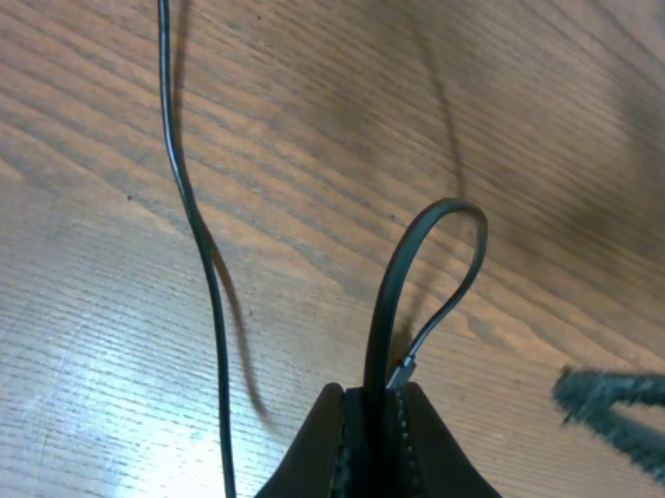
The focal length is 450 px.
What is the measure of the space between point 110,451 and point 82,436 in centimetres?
1.5

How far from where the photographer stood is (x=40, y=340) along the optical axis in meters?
0.225

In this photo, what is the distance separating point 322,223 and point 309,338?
2.48 inches

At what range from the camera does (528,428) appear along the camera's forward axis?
0.278 metres

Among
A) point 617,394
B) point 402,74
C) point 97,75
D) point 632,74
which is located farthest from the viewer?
point 632,74

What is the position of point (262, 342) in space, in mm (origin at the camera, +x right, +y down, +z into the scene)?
(-37, 50, 244)

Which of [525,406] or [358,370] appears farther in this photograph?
[525,406]

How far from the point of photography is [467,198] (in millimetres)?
258

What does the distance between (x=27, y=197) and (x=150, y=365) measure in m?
0.098

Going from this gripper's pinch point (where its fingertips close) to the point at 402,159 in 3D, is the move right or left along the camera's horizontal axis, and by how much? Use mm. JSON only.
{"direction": "right", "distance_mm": 32}

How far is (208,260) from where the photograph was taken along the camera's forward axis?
0.235 m

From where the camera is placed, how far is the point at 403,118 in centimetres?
24.8

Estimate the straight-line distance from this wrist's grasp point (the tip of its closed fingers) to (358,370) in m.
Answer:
0.163

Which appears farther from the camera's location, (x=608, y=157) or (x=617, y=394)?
(x=608, y=157)

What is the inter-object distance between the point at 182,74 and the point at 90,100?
1.71 inches

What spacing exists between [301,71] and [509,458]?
264mm

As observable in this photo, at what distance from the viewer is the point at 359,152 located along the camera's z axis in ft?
0.804

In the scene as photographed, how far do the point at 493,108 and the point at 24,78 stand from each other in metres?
0.238

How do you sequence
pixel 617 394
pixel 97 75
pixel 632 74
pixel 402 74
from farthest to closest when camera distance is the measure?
1. pixel 632 74
2. pixel 402 74
3. pixel 97 75
4. pixel 617 394

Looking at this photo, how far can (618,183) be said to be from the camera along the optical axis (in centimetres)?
27.7

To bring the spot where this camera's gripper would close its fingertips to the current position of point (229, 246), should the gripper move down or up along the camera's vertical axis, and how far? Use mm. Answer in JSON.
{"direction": "up", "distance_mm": 35}

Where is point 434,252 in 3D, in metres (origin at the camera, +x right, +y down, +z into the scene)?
(0.059, 0.002, 0.257)

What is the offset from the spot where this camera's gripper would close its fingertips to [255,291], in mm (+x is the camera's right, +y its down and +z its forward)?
(-47, -12, 146)

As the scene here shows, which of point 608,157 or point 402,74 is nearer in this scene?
point 402,74

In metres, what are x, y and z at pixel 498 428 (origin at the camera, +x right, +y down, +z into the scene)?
(0.104, 0.113, 0.274)

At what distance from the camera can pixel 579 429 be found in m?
0.286

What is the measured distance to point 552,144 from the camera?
0.872 ft
